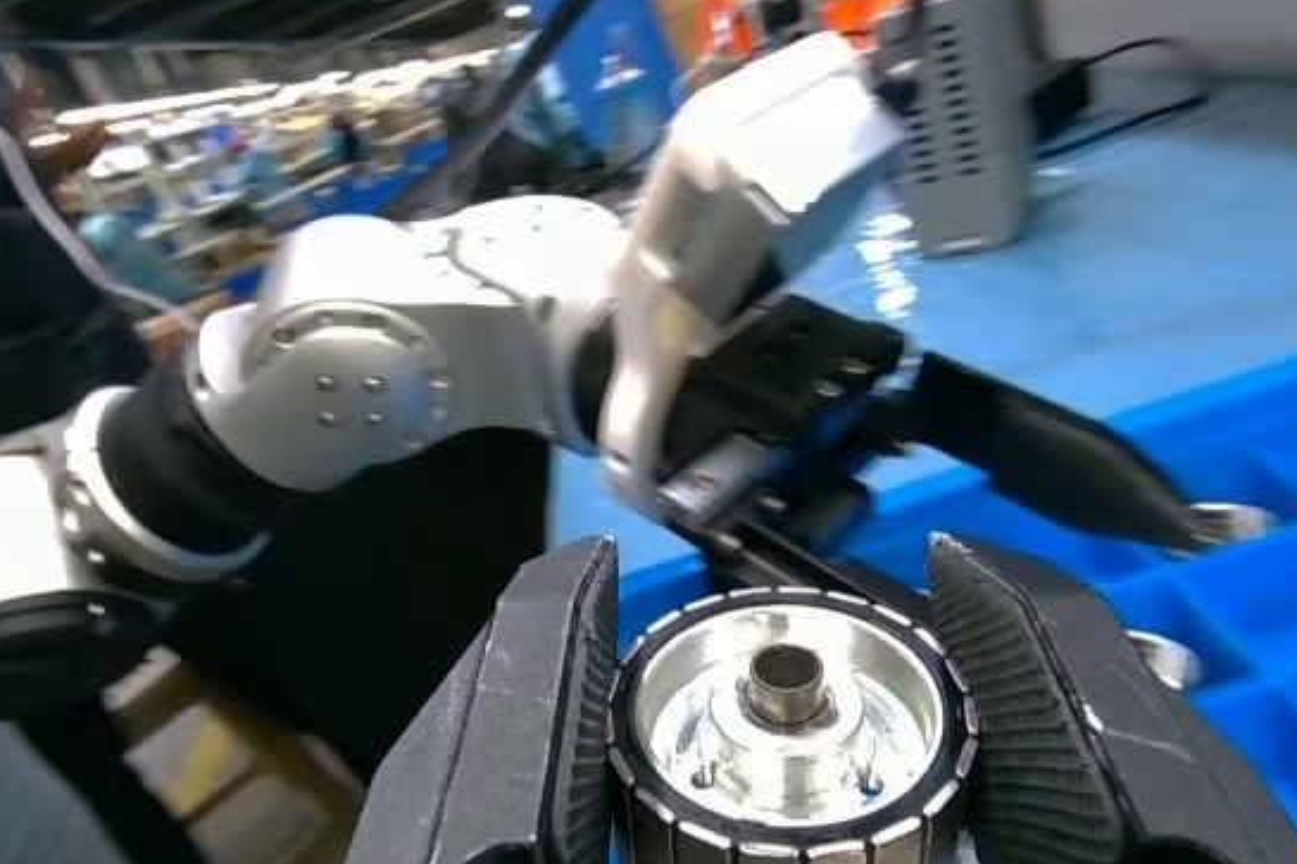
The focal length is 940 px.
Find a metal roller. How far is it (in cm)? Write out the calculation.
Location: (796, 729)
Endpoints: (613, 762), (961, 820)
Span in the image = √((961 − 613)² + (820 − 762)²) = 353 px
True span ≈ 3.0 cm
Distance = focal length × true span / span in the image = 940 × 3.0 / 353 = 8.0 cm
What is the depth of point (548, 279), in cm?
24.9
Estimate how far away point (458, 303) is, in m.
0.24
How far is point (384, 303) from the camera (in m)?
0.24
